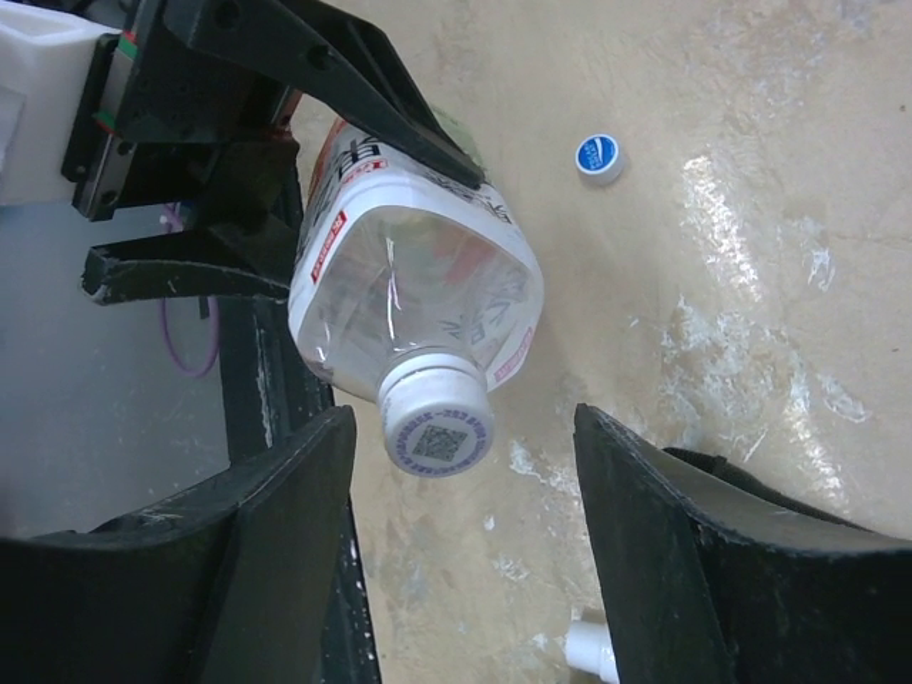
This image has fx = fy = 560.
If the bottle @ [416, 295] were moved to the other side of the white plastic tube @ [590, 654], which way would it travel in the picture, right or left? -> right
After a quarter turn clockwise of the image, which of the bottle @ [416, 295] or the white plastic tube lies closer to the left edge? -> the white plastic tube
Approaching the white plastic tube to sweep it over to the bottle @ [416, 295]: come at it from the left or right, in camera terms? -> right
Which of the white plastic tube or the bottle @ [416, 295] sits with a smaller gap to the image's lower border? -> the white plastic tube
